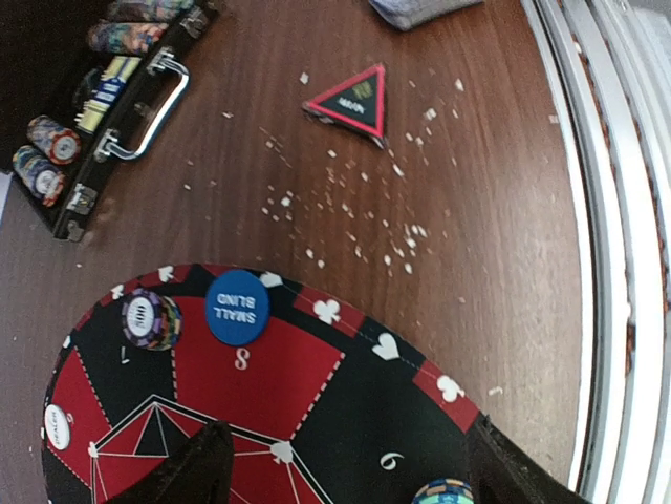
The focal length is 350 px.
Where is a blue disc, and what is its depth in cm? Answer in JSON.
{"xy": [236, 299], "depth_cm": 21.8}
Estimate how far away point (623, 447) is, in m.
0.147
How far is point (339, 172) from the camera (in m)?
0.224
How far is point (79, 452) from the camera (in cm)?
23.9
